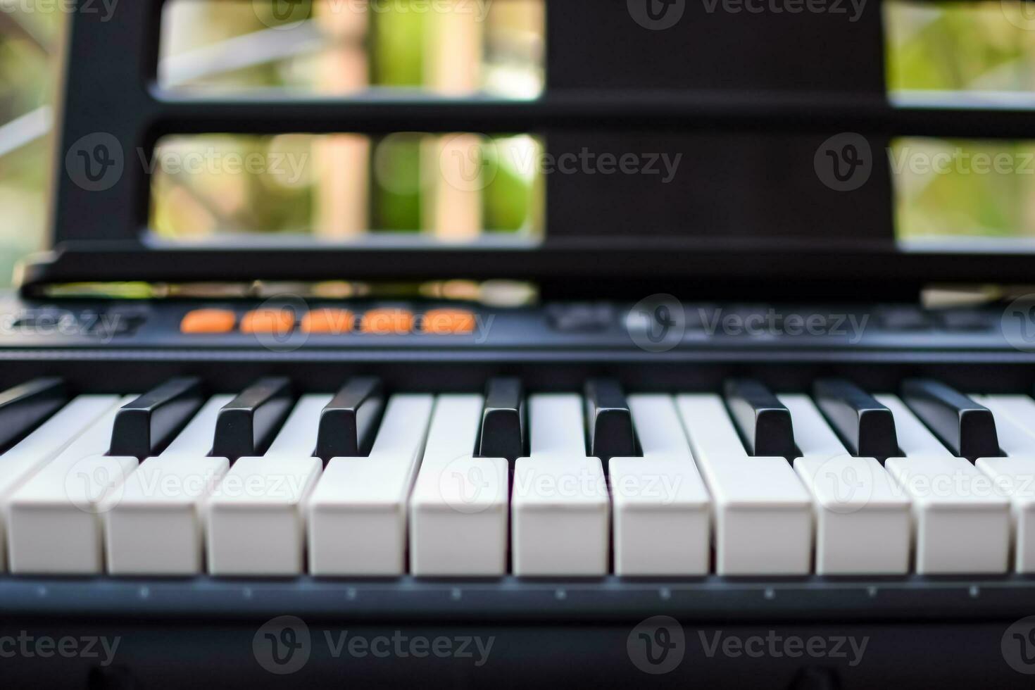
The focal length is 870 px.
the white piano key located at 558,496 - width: 2.2 cm
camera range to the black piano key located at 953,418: 24.0 cm
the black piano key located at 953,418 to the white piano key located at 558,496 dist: 11.8 cm
